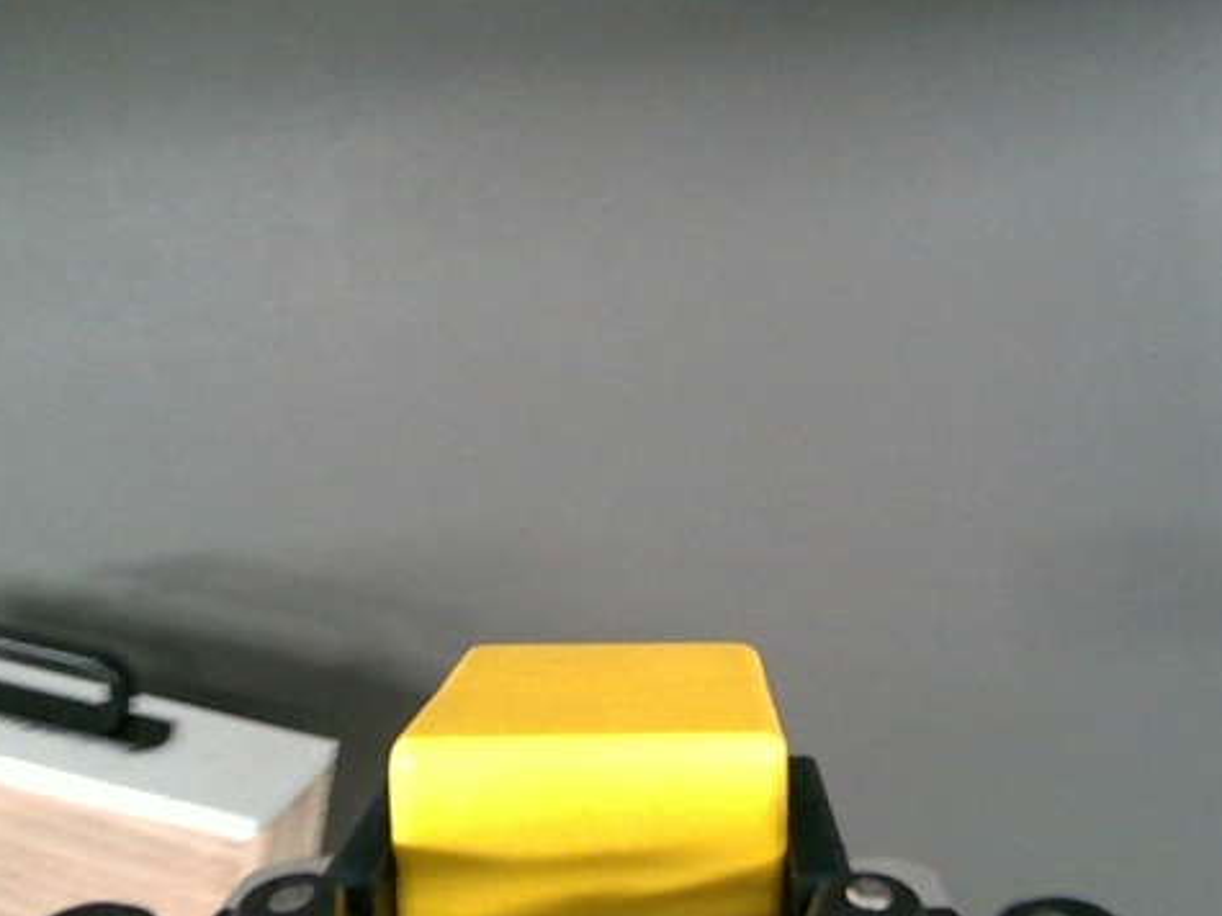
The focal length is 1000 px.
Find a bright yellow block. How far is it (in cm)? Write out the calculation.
Position in the image: (587, 793)
Edge pixels: (397, 863), (780, 863)
Size in pixels = 780 - 397 = 383 px
Actual size ≈ 4.8 cm
Distance = focal length · actual size / size in pixels = 1000 · 4.8 / 383 = 12.5 cm
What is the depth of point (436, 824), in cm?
12.4
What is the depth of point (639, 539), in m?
0.539
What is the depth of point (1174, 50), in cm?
46.6
